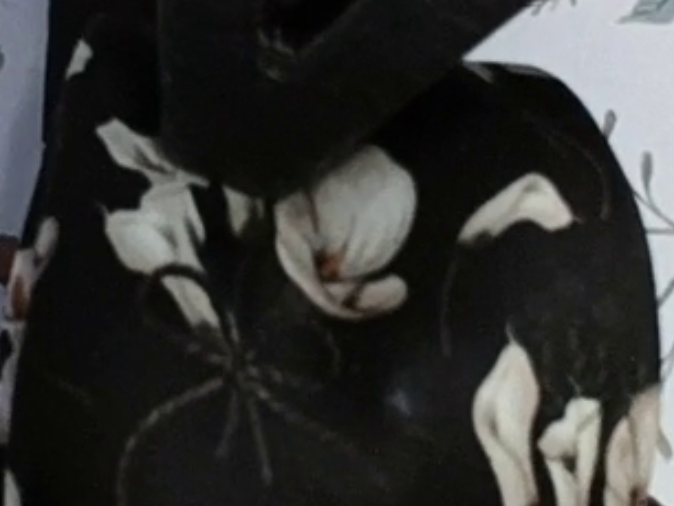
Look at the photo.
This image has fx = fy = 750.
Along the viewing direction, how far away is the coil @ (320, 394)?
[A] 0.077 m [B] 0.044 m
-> [A]
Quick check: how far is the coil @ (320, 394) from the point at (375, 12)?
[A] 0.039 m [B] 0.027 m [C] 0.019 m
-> [A]
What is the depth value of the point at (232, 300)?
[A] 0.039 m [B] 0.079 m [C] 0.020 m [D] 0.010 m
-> [B]
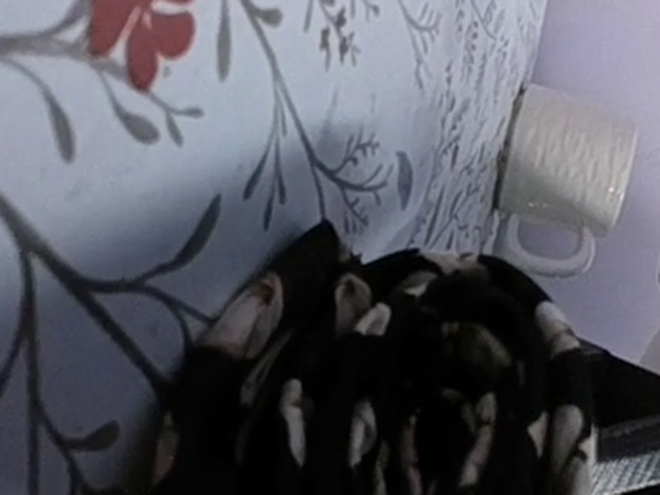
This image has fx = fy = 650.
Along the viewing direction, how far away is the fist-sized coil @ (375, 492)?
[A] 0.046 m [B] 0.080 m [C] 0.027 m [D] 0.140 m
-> [B]
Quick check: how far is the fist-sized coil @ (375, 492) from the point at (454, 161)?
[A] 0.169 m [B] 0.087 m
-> [A]
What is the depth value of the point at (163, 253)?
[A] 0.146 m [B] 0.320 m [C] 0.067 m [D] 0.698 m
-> [C]
